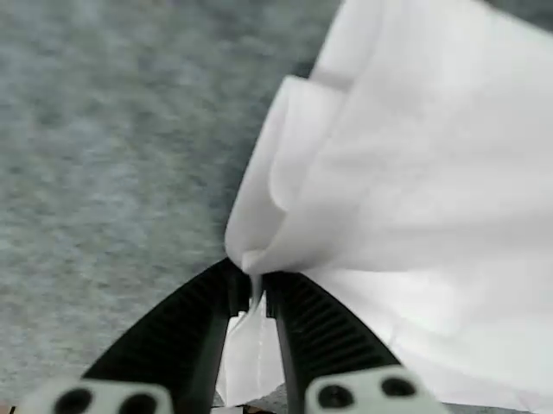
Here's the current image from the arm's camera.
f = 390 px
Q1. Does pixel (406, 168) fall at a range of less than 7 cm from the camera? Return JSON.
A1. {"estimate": false}

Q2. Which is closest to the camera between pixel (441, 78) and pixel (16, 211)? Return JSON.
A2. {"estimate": "pixel (441, 78)"}

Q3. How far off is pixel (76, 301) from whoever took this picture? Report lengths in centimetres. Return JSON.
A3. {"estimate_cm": 13}

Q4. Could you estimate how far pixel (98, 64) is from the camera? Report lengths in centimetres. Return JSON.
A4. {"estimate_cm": 8}

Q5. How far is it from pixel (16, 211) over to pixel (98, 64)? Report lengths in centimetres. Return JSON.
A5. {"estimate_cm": 5}

